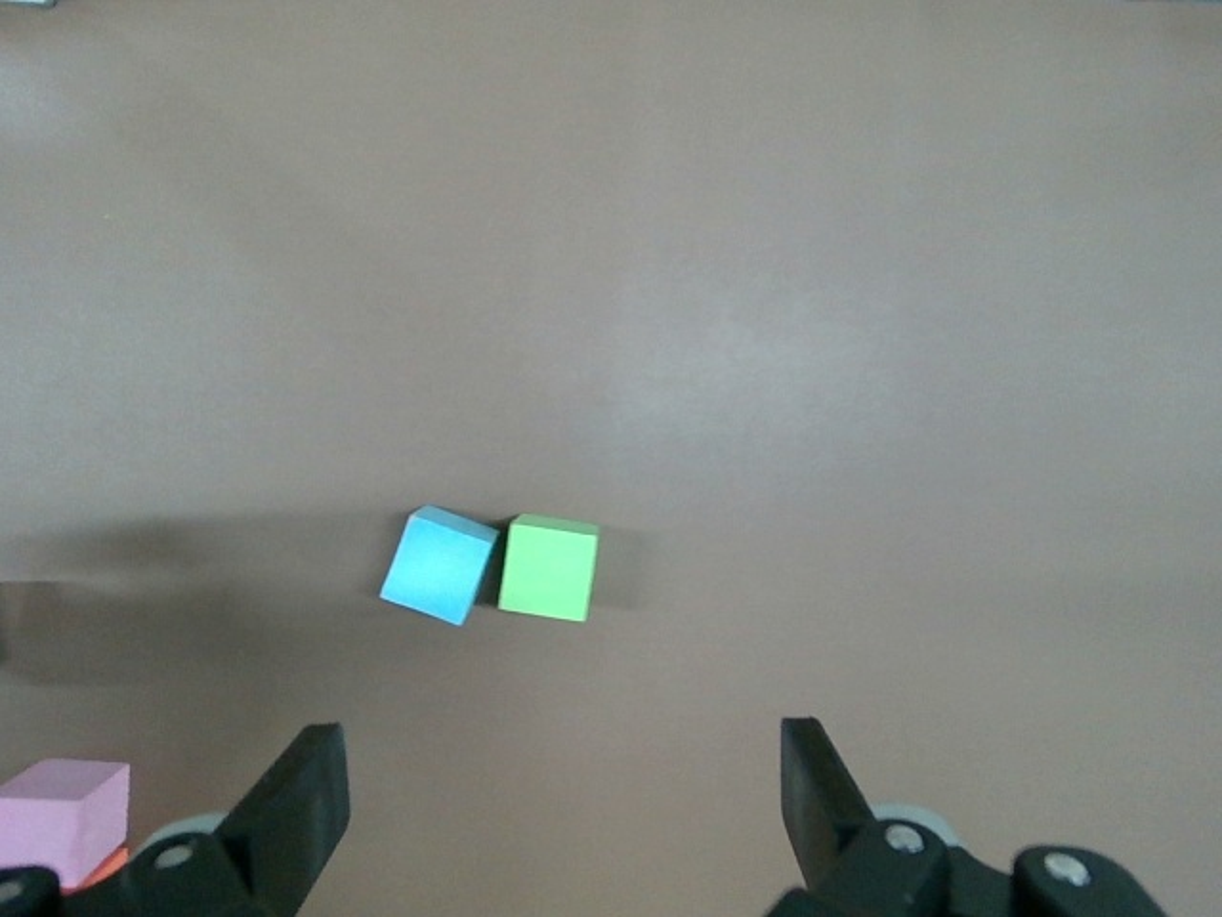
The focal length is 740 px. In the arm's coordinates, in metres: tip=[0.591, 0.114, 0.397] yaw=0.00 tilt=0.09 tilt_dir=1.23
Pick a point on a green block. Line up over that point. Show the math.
Green block: pixel (554, 553)
Where the gripper would land: (581, 527)
Error right in the picture ≈ -0.018 m
Error up in the picture ≈ -0.014 m
Picture right, in the arm's axes = (cos(yaw), sin(yaw)) = (cos(0.00), sin(0.00)) = (1.000, 0.000)
Picture up, in the arm's axes = (-sin(yaw), cos(yaw)) = (0.000, 1.000)
Move = error right * picture right + error up * picture up = -0.018 * (1.000, 0.000) + (-0.014) * (0.000, 1.000) = (-0.018, -0.014) m
Target = tip + move = (0.591, 0.114) + (-0.018, -0.014) = (0.573, 0.100) m
Length of the move = sqrt((-0.018)^2 + (-0.014)^2) = 0.023 m
Lined up already (within 0.02 m)? 0.023 >= 0.02, so no
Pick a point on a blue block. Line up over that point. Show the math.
Blue block: pixel (440, 564)
Where the gripper would land: (581, 527)
Error right in the picture ≈ -0.096 m
Error up in the picture ≈ -0.020 m
Picture right, in the arm's axes = (cos(yaw), sin(yaw)) = (cos(0.00), sin(0.00)) = (1.000, 0.000)
Picture up, in the arm's axes = (-sin(yaw), cos(yaw)) = (0.000, 1.000)
Move = error right * picture right + error up * picture up = -0.096 * (1.000, 0.000) + (-0.020) * (0.000, 1.000) = (-0.096, -0.020) m
Target = tip + move = (0.591, 0.114) + (-0.096, -0.020) = (0.495, 0.094) m
Length of the move = sqrt((-0.096)^2 + (-0.020)^2) = 0.098 m
Lined up already (within 0.02 m)? 0.098 >= 0.02, so no
